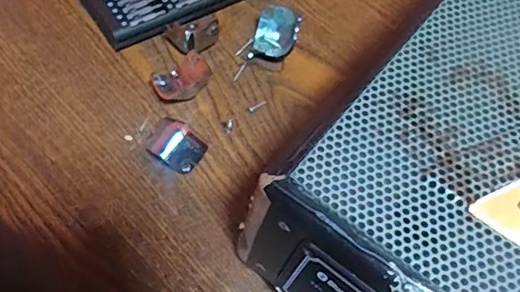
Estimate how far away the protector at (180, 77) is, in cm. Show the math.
Opposite edges: (156, 95), (208, 65)
Physical span ≈ 3.8 cm
Apparent span = √((208 − 156)² + (95 − 65)²) = 60 px
Focal length ≈ 490 px
Depth = focal length × physical span ÷ apparent span = 490 × 3.8 ÷ 60 = 31.0 cm
